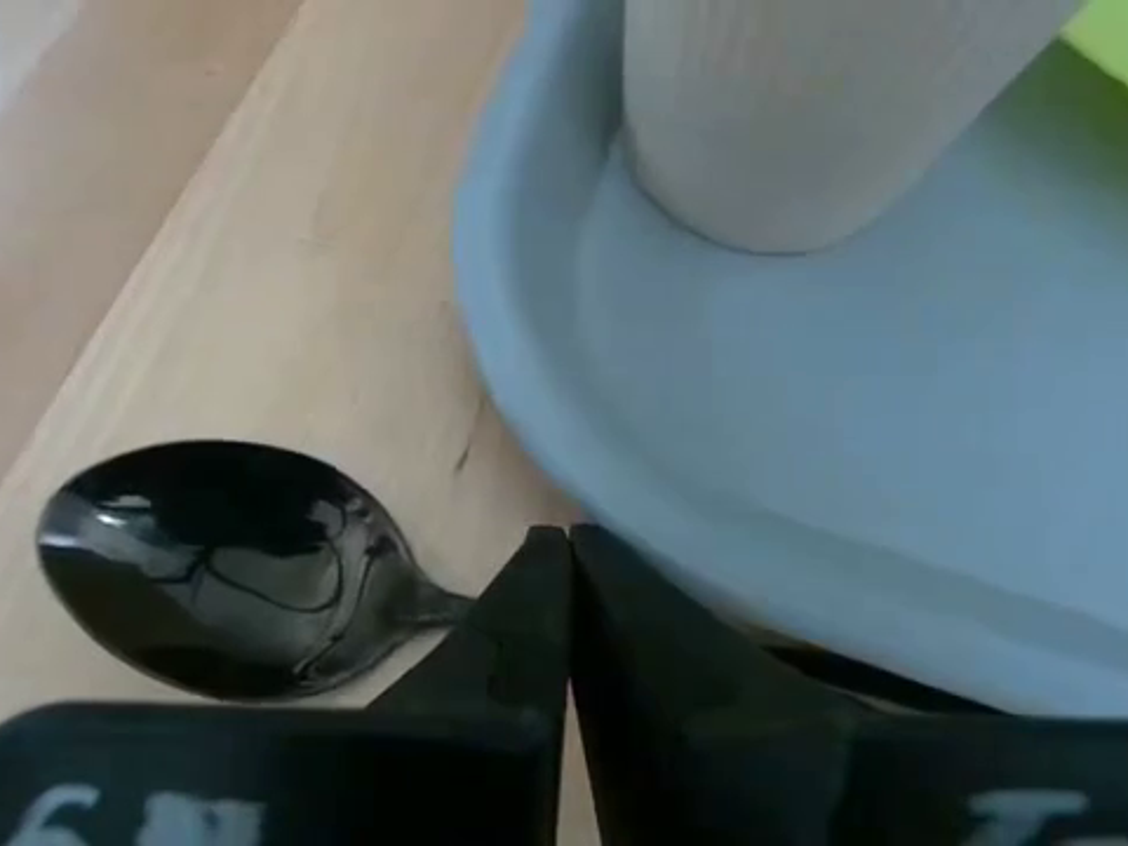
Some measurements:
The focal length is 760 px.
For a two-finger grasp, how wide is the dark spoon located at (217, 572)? 0.048 metres
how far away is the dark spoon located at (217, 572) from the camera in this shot 0.112 metres
